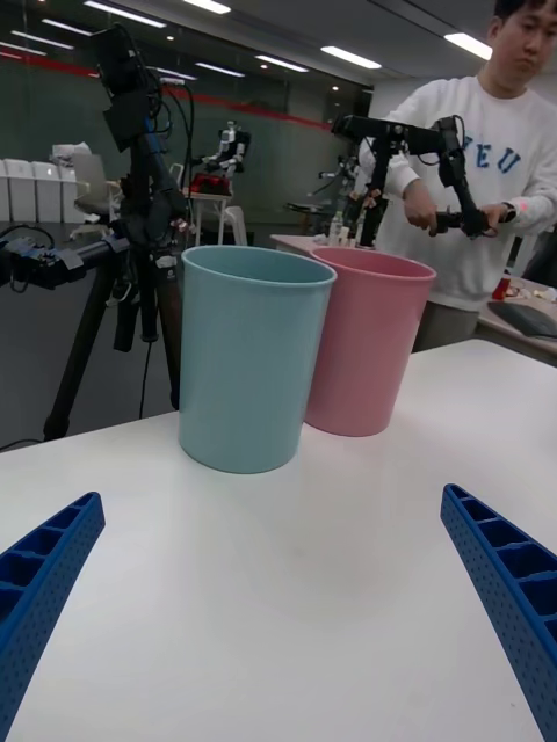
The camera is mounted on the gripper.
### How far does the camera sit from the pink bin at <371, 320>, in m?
The pink bin at <371, 320> sits about 0.514m away.

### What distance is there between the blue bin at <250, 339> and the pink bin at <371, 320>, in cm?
Approximately 17.0cm.

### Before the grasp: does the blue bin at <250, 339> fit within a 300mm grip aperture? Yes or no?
yes

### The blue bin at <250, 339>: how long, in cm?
Roughly 25.2cm.

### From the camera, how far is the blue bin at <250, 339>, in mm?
It's 410mm away.

